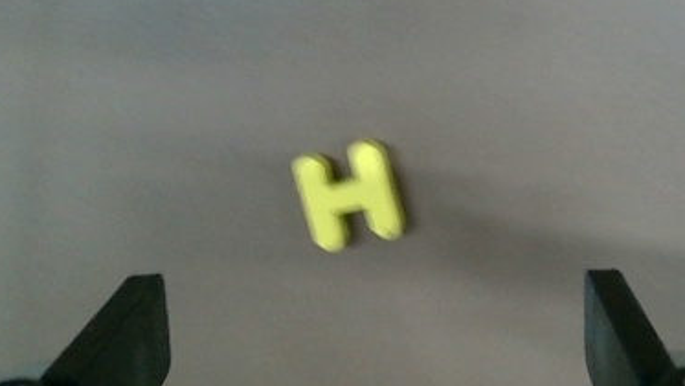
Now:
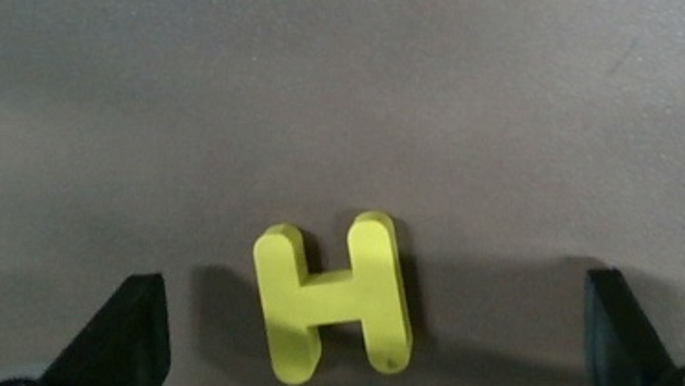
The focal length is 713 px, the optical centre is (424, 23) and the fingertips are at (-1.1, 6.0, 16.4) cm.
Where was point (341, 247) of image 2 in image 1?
[353, 164]
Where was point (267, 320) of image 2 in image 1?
[307, 212]
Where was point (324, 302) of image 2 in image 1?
[342, 199]
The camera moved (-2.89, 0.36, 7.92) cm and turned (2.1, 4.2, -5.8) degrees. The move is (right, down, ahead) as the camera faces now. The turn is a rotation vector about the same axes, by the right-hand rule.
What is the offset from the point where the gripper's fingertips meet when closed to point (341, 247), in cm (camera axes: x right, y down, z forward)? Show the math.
Same point in image 1: (353, 164)
Lens distortion: small
Corrected for the turn = (353, 164) rotated by (-2.1, -4.2, 5.8) degrees = (283, 182)
Disparity in y = 182 - 247 = -65 px
Pixels from centre = 182 - 23 = 159 px
Depth = (focal length × move down - pixels from centre × move ahead) / disparity = (713 × 0.36 - 159 × 7.92) / (-65) = (256.68 - 1259.28) / (-65) = -1002.6 / (-65) = 15.4 cm
Right of the camera = (x - centre x) × depth / focal length = (341 - 424) × 15.4 / 713 = -1.8 cm
Down from the camera = (y - centre y) × depth / focal length = (247 - 23) × 15.4 / 713 = 4.8 cm
Offset = (right, down, depth) - fingertips = (-1.8, 4.8, 15.4) - (-1.1, 6.0, 16.4) = (-0.7, -1.2, -1.0) cm
Between the fingers? maybe
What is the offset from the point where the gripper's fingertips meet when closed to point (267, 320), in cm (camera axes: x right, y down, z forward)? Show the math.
Same point in image 1: (307, 212)
Lens distortion: small
Corrected for the turn = (307, 212) rotated by (-2.1, -4.2, 5.8) degrees = (231, 228)
Disparity in y = 228 - 320 = -92 px
Pixels from centre = 228 - 23 = 205 px
Depth = (focal length × move down - pixels from centre × move ahead) / disparity = (713 × 0.36 - 205 × 7.92) / (-92) = (256.68 - 1623.6) / (-92) = -1366.92 / (-92) = 14.9 cm
Right of the camera = (x - centre x) × depth / focal length = (267 - 424) × 14.9 / 713 = -3.3 cm
Down from the camera = (y - centre y) × depth / focal length = (320 - 23) × 14.9 / 713 = 6.2 cm
Offset = (right, down, depth) - fingertips = (-3.3, 6.2, 14.9) - (-1.1, 6.0, 16.4) = (-2.2, 0.2, -1.5) cm
Between the fingers? maybe
